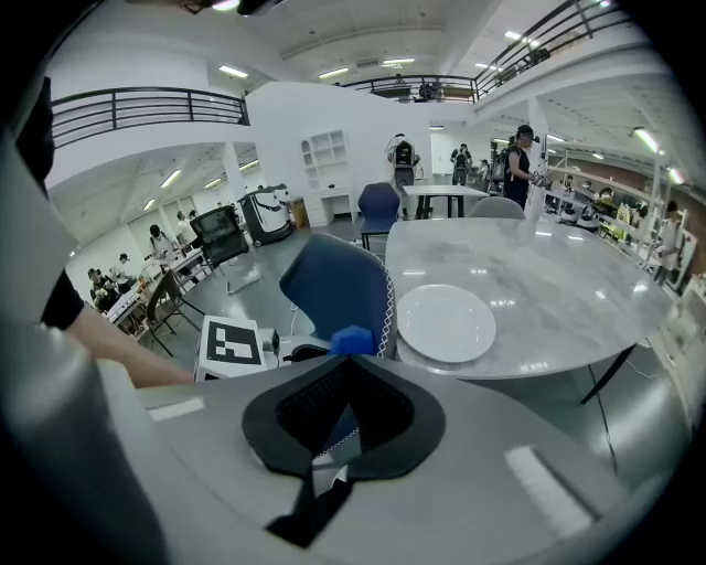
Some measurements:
Camera distance of the chair at (337,288) (centimetres)?
32.8 cm
Which is farther away in this picture, the cloth at (354,339) or pixel (406,234)?
pixel (406,234)
For this image, determine the depth of pixel (293,295). Report lengths in centimetres.
48.4 cm
Please report the distance between the lens and pixel (267,263). Report lengths in centimetres.
226.3 cm
Pixel (338,199) is how far from the camera (centimetres)?
335.5 cm
Looking at this photo, what's the depth of pixel (426,132) (centimetres)?
239.6 cm
